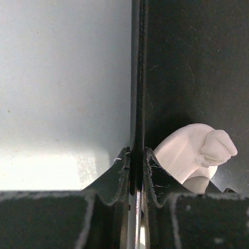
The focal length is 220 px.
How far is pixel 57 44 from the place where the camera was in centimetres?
10.9

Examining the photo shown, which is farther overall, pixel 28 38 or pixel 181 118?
pixel 181 118

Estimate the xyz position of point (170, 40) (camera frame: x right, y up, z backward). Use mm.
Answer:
(26, 48, -125)

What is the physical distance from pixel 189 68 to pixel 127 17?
4.9 centimetres

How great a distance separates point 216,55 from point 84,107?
9.2 centimetres

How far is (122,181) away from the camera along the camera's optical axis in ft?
0.30

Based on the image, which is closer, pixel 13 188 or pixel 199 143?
pixel 13 188

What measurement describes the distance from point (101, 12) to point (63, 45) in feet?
0.08

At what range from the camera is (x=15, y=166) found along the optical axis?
4.93 inches

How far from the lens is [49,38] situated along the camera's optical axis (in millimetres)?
107

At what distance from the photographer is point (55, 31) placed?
0.11 m

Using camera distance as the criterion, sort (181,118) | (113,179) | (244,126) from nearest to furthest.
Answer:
(113,179)
(181,118)
(244,126)

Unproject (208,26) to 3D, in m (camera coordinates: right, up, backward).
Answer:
(0.051, 0.059, -0.132)

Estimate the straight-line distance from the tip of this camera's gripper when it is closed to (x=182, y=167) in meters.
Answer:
0.04

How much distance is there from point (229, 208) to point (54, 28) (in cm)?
10.5

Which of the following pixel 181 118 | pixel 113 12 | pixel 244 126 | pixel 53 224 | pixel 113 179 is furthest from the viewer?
pixel 244 126

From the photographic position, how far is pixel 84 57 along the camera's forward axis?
11.7 centimetres

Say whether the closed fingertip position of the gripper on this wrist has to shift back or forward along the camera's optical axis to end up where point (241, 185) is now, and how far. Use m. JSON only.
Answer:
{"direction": "forward", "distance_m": 0.080}

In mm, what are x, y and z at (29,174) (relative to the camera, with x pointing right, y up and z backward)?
(-54, -29, -131)

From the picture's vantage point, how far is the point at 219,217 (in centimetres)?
3.2

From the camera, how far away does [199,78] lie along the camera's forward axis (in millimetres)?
145

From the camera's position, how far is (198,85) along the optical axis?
14.6 centimetres

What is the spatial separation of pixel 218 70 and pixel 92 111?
0.09m

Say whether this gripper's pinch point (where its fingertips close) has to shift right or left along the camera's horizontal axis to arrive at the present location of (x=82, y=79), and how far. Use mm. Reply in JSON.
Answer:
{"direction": "left", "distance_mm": 31}

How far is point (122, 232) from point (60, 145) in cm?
8.0

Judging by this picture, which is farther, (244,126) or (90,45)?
(244,126)

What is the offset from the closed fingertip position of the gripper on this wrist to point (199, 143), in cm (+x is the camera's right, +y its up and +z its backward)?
(4.5, 0.6, -0.8)
